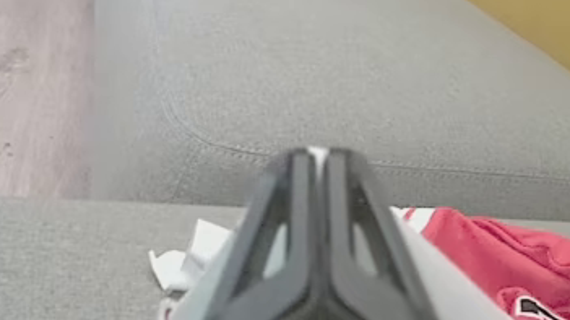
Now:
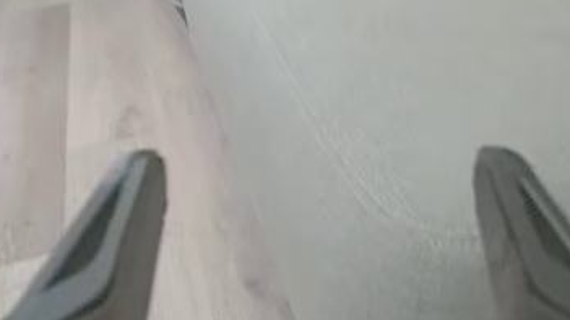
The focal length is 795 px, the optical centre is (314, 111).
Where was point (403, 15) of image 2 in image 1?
[261, 5]
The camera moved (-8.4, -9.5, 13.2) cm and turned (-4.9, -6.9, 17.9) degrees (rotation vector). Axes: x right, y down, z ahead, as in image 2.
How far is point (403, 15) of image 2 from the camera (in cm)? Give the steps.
In image 1: (261, 5)
Lens distortion: small
Corrected for the turn = (261, 5) rotated by (4.9, 6.9, -17.9) degrees = (314, -57)
Parallax in x = 314 - 403 = -89 px
Pixels from centre = 314 - 314 = 0 px
Depth = (focal length · move right - pixels from centre · move ahead) / parallax = (795 · (-8.4) - 0 · 13.2) / (-89) = (-6678 - 0) / (-89) = -6678 / (-89) = 75.0 cm
